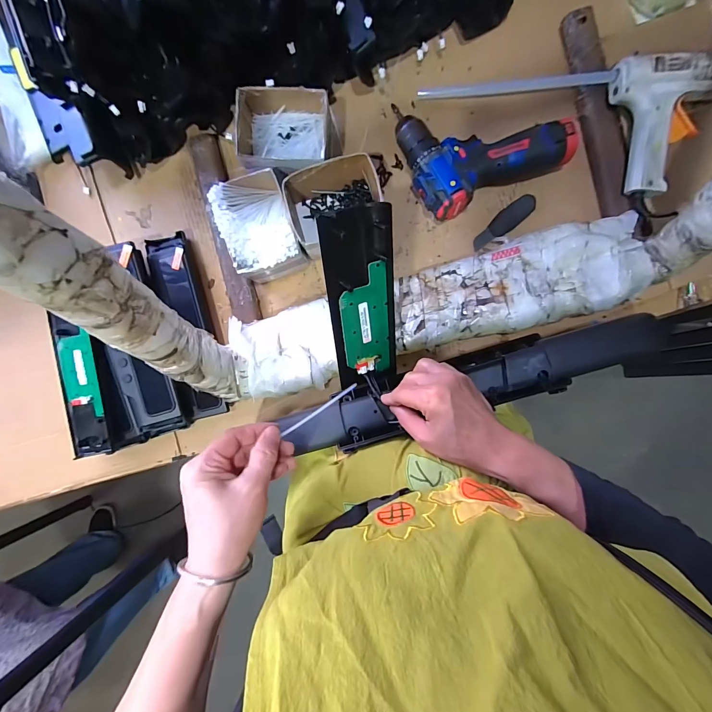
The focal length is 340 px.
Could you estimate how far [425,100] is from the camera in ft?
1.65

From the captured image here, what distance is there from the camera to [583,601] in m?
0.16

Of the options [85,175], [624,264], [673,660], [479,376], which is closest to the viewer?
[673,660]

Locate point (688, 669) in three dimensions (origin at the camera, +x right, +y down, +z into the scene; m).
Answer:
(0.133, 0.125, 0.137)

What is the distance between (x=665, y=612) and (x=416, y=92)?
1.988 ft

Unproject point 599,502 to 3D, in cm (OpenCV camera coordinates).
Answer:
(19.8, 11.9, 27.9)

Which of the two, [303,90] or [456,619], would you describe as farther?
[303,90]

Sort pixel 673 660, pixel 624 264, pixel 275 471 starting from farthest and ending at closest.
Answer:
1. pixel 624 264
2. pixel 275 471
3. pixel 673 660

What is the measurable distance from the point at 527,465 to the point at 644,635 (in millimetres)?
155

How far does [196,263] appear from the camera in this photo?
52.8cm

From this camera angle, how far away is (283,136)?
1.516ft

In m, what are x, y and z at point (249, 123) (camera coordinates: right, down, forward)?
(-0.145, -0.314, 0.465)

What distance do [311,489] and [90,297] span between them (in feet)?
0.84

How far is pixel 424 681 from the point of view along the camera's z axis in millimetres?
142

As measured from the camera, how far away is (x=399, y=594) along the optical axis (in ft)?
0.56

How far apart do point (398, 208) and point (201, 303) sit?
0.33 m

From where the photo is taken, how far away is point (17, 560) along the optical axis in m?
1.19

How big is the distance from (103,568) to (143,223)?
1.48m

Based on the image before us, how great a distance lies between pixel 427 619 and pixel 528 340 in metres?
0.31

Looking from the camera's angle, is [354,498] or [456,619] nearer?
[456,619]

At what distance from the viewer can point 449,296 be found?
46.2 centimetres

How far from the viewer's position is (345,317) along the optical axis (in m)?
0.36

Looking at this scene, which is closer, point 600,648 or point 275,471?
point 600,648
